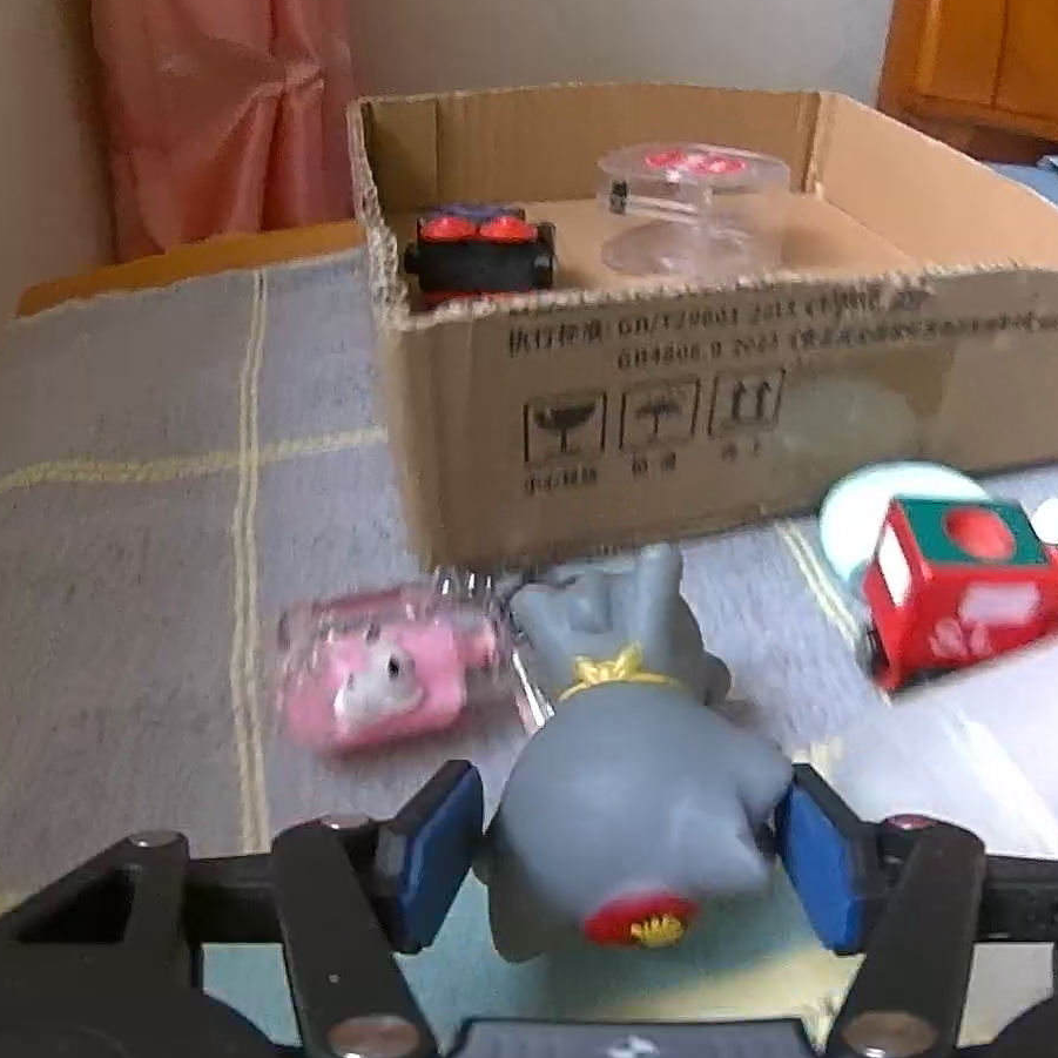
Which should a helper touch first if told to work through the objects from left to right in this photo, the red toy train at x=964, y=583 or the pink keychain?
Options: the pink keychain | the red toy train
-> the pink keychain
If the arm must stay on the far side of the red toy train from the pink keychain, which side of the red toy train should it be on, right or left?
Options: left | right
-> right
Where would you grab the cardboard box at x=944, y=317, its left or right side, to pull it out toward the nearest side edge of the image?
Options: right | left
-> right
